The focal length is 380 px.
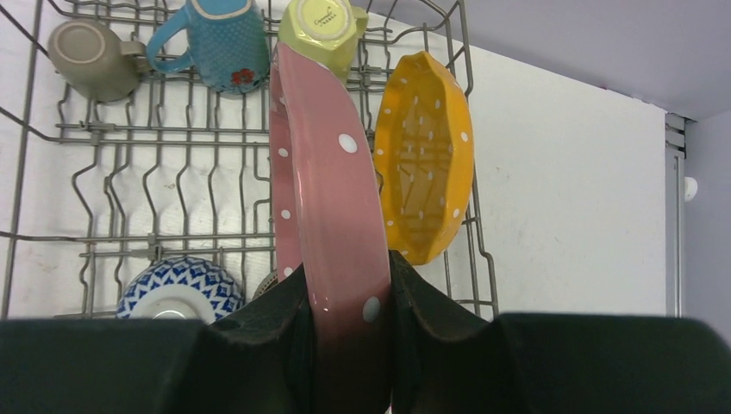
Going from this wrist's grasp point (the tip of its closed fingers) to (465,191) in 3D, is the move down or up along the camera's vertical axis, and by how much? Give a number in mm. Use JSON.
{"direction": "up", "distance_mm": 29}

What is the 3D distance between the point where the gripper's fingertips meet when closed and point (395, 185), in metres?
0.266

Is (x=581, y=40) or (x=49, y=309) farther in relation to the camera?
(x=581, y=40)

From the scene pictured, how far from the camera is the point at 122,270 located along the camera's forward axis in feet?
1.202

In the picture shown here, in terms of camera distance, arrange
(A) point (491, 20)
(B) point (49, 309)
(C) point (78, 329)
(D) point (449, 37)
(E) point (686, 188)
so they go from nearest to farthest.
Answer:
(C) point (78, 329)
(B) point (49, 309)
(D) point (449, 37)
(A) point (491, 20)
(E) point (686, 188)

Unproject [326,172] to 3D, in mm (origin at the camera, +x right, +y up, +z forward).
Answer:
(-9, 9, 97)

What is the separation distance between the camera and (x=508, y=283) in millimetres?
461

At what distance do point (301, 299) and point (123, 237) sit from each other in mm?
353

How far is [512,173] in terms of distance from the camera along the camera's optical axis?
0.489m

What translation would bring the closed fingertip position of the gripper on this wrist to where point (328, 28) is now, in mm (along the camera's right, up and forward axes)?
(-28, 175, 181)

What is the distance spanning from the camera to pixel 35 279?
350 millimetres

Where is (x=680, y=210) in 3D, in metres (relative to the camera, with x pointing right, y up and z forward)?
(0.485, -0.005, 0.563)

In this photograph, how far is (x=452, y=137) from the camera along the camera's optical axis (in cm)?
25.9

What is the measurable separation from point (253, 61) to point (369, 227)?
33.4cm

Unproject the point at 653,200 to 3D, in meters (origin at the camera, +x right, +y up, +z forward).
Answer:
(0.421, 0.009, 0.535)

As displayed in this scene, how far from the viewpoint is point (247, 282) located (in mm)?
392

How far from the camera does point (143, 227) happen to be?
14.91 inches

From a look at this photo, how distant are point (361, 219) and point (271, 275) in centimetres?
31.6

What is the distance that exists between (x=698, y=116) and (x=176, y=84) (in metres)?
0.757

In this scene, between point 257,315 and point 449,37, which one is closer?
point 257,315

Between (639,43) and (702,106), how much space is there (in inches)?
7.94

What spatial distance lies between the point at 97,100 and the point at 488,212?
0.455 metres

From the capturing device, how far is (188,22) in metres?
0.328

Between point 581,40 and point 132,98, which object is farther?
point 581,40

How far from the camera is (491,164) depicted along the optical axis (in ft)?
1.590

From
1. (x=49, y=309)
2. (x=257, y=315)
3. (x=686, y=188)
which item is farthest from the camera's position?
(x=686, y=188)

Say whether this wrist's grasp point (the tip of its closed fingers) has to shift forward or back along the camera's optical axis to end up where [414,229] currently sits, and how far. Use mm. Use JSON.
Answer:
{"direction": "forward", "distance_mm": 202}
